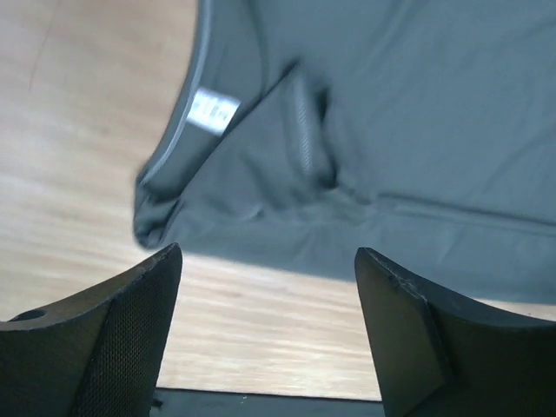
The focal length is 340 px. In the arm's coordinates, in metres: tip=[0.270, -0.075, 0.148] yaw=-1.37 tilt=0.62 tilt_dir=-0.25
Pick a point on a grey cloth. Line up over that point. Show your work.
Grey cloth: at (391, 130)
Where the gripper would land: (222, 180)
Gap right in the picture ≈ 0.152 m
Gap up in the picture ≈ 0.035 m
Picture right, in the arm's axes = (cos(yaw), sin(yaw)) = (cos(-1.37), sin(-1.37)) = (0.199, -0.980)
Picture up, in the arm's axes = (-sin(yaw), cos(yaw)) = (0.980, 0.199)
Move = gap right × picture right + gap up × picture up = 0.152 × (0.199, -0.980) + 0.035 × (0.980, 0.199) = (0.065, -0.142) m
Target = tip + move = (0.270, -0.075) + (0.065, -0.142) = (0.335, -0.217) m
Distance to move = √(0.065² + (-0.142)²) = 0.156 m
Already lined up (within 0.02 m)? 0.156 ≥ 0.02, so no
